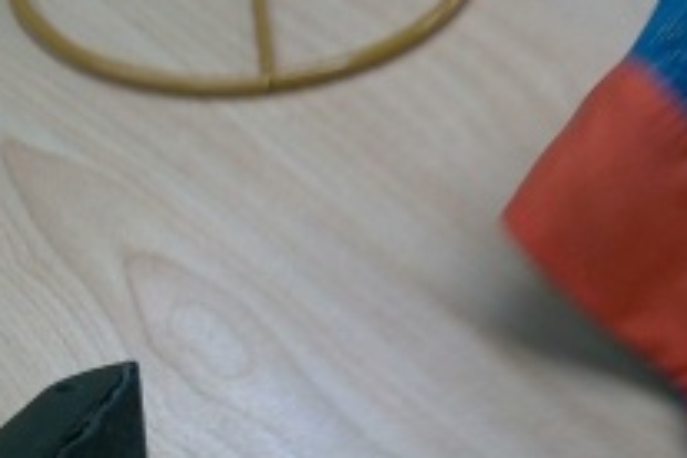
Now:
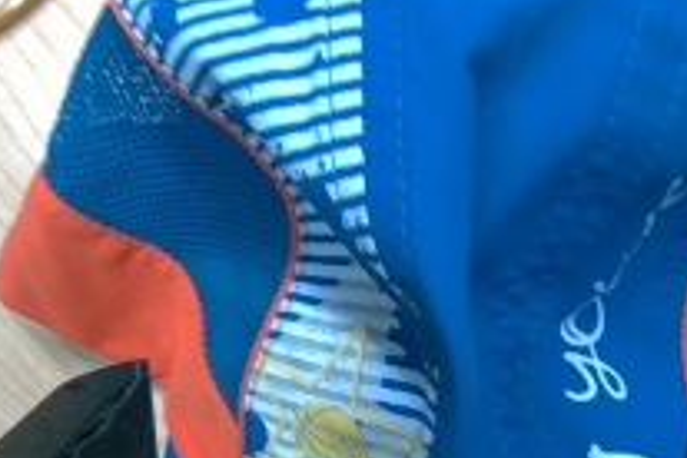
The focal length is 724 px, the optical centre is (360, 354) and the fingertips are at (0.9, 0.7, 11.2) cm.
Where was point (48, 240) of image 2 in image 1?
[629, 152]
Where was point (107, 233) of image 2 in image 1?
out of view
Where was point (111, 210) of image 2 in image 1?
out of view
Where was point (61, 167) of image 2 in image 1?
out of view
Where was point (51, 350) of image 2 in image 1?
[508, 348]
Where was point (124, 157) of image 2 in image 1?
out of view
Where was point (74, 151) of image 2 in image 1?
out of view
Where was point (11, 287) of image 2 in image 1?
[541, 222]
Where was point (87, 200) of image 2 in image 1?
out of view
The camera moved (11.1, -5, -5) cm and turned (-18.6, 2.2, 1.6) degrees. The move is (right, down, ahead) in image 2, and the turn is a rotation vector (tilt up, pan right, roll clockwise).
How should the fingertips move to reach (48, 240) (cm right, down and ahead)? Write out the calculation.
Same point in image 1: (629, 152)
Lens distortion: small
With the camera's turn undone = (629, 152) rotated by (18.6, -2.2, -1.6) degrees = (629, -141)
Disparity in x = 629 − 48 = 581 px
Pixels from centre = 629 − 360 = 269 px
Depth = (focal length × move right − pixels from centre × move ahead) / disparity = (724 × 11.1 − 269 × (-5)) / 581 = (8036.4 − (-1345)) / 581 = 9381.4 / 581 = 16.1 cm
Right of the camera = (x − centre x) × depth / focal length = (48 − 360) × 16.1 / 724 = -6.9 cm
Down from the camera = (y − centre y) × depth / focal length = (240 − 354) × 16.1 / 724 = -2.5 cm
Offset = (right, down, depth) − fingertips = (-6.9, -2.5, 16.1) − (0.9, 0.7, 11.2) = (-7.8, -3.2, 4.9) cm
Between the fingers? no
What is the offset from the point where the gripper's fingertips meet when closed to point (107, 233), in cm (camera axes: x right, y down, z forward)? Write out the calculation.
Same point in image 1: out of view, so can't triangulate
Depth by eye ≈ 15.9 cm
Right of the camera = (x − centre x) × depth / focal length = (107 − 360) × 15.9 / 724 = -5.6 cm
Down from the camera = (y − centre y) × depth / focal length = (233 − 354) × 15.9 / 724 = -2.7 cm
Offset = (right, down, depth) − fingertips = (-5.6, -2.7, 15.9) − (0.9, 0.7, 11.2) = (-6.5, -3.4, 4.7) cm
Between the fingers? no
